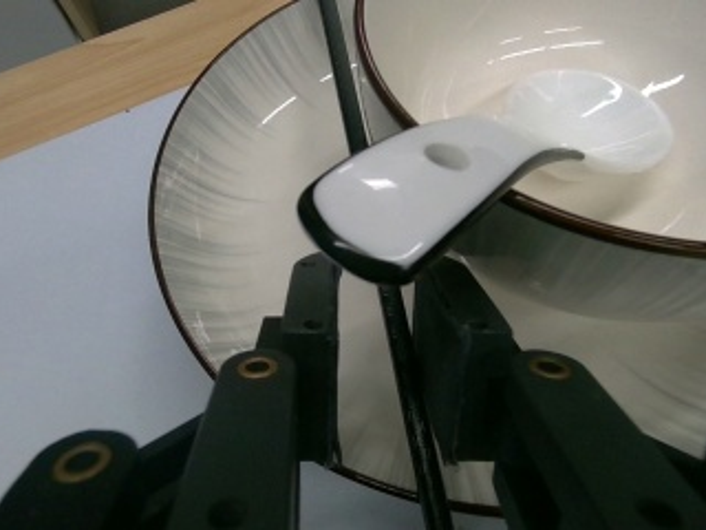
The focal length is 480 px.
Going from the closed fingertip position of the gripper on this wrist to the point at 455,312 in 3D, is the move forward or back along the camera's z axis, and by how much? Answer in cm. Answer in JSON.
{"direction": "back", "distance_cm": 3.6}

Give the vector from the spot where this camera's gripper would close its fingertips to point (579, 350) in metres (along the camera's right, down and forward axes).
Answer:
(0.055, 0.015, 0.013)

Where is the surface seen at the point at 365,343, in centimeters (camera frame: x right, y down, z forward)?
(0.3, 2.1, 13.1)

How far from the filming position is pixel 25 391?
140 millimetres

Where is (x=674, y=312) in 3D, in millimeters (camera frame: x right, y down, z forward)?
(55, 8, 85)

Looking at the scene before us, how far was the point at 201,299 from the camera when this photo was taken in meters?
0.122

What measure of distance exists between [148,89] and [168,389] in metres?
0.163

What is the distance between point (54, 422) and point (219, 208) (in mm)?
79

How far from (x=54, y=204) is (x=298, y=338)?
5.92 inches

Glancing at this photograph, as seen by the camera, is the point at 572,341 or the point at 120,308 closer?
the point at 572,341

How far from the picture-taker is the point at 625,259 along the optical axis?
0.072 m

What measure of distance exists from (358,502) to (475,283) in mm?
68

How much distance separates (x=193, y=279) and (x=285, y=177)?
0.052 metres

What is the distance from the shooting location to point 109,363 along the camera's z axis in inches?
5.61

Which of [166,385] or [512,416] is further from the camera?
[166,385]

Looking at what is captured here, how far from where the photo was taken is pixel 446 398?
3.00 inches

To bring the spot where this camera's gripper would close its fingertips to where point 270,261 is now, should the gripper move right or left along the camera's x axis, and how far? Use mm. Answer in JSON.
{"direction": "left", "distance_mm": 29}

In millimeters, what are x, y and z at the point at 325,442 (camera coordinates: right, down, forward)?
(-4, 27, 74)

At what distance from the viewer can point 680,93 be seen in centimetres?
13.2

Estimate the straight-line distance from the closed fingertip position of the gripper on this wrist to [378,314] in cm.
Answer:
2.4

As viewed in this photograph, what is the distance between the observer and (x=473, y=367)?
0.071m

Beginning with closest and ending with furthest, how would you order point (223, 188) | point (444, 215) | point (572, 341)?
1. point (444, 215)
2. point (572, 341)
3. point (223, 188)

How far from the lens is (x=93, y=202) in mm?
174

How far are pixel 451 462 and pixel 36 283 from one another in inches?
5.96

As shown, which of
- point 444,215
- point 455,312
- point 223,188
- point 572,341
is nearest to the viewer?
point 444,215

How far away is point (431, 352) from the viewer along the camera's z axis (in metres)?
0.082
